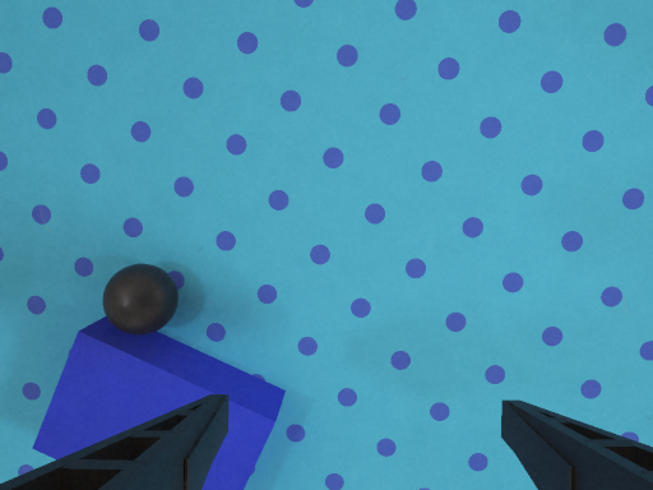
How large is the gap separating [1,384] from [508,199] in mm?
229

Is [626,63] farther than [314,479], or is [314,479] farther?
[314,479]

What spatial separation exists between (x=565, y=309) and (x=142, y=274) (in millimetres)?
166

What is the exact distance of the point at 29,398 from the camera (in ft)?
0.695

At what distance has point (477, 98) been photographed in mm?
185

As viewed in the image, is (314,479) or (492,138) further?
(314,479)

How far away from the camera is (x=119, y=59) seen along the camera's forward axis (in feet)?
0.626

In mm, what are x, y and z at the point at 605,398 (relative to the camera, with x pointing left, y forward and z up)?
(-114, 197, -63)

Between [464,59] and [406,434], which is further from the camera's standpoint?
[406,434]

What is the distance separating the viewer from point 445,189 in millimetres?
190

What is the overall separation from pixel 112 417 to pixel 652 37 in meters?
0.246

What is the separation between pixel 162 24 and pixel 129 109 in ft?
0.115

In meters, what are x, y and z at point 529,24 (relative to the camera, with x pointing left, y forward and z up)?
(-0.076, 0.181, 0.082)

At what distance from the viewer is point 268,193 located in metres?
0.194

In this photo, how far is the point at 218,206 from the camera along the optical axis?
196 mm

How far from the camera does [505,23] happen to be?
0.181 m

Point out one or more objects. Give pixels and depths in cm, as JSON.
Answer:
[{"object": "block", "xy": [148, 387], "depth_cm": 17.9}, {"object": "ball", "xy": [140, 299], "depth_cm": 17.6}]

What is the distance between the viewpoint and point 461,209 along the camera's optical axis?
0.191 m
